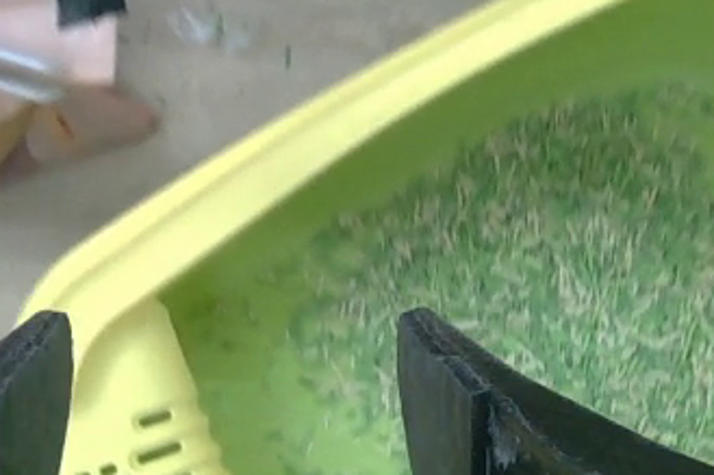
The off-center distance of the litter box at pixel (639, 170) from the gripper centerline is 17.2 cm right.
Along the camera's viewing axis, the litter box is 36.4 cm out.
